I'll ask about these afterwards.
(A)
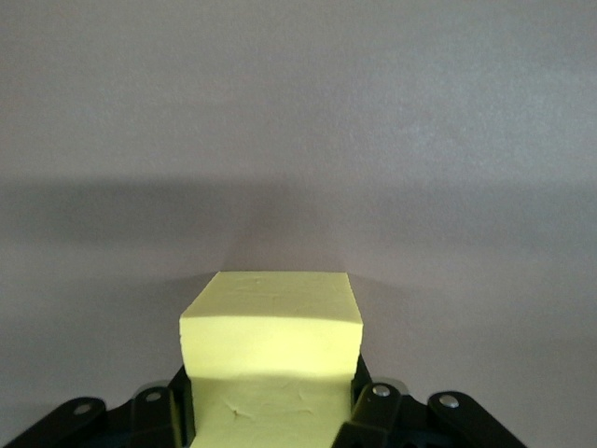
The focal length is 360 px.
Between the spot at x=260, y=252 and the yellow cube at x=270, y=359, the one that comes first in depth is the yellow cube at x=270, y=359.
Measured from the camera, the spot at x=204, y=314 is 4.8 inches away.
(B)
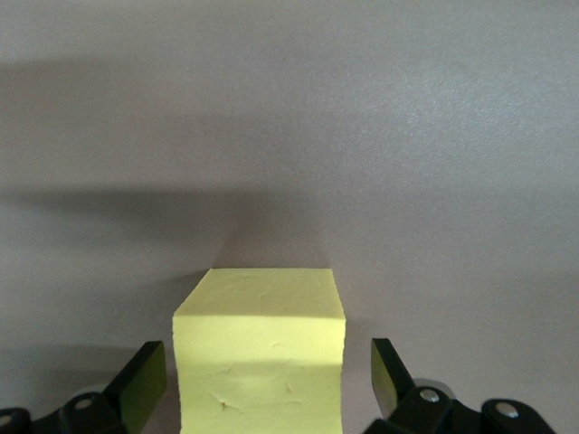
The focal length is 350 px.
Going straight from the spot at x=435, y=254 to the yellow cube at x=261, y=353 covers 4.1 inches.
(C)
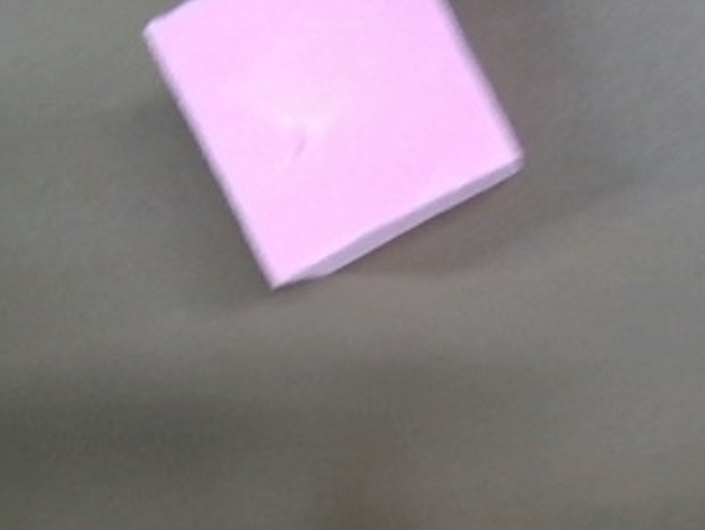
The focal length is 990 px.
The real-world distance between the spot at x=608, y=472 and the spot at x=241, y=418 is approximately 4.1 inches.
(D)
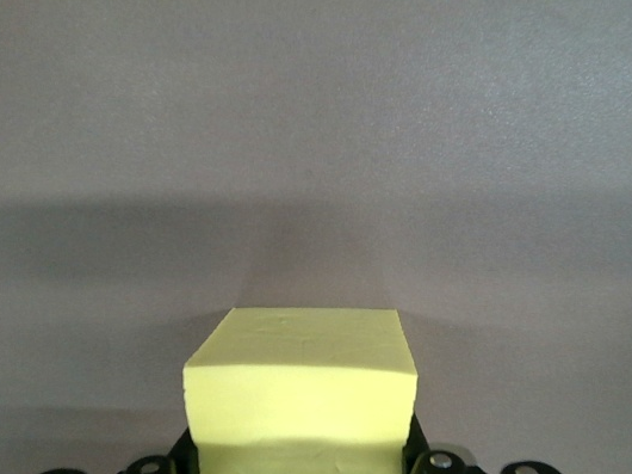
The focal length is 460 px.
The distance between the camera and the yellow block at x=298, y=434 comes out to 4.7 inches.
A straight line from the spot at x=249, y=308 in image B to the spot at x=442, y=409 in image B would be 2.7 inches long.
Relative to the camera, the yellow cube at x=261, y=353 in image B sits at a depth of 4.8 inches.
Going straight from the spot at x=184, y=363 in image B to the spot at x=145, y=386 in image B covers 0.8 inches.
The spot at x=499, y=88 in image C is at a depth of 10.5 inches.
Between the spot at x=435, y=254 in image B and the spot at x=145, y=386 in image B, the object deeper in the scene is the spot at x=435, y=254 in image B.
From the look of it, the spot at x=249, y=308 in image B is 5.0 inches from the camera.
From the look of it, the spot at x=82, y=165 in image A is 6.7 inches from the camera.
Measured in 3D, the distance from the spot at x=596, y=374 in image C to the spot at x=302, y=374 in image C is 3.2 inches.
